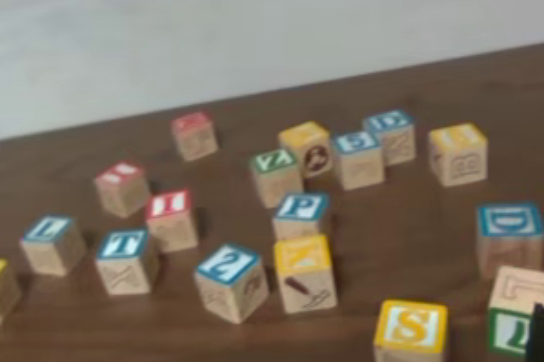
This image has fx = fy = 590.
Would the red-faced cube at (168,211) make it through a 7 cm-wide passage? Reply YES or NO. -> YES
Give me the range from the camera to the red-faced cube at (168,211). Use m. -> 0.403
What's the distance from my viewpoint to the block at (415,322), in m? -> 0.273
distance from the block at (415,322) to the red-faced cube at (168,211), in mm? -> 187
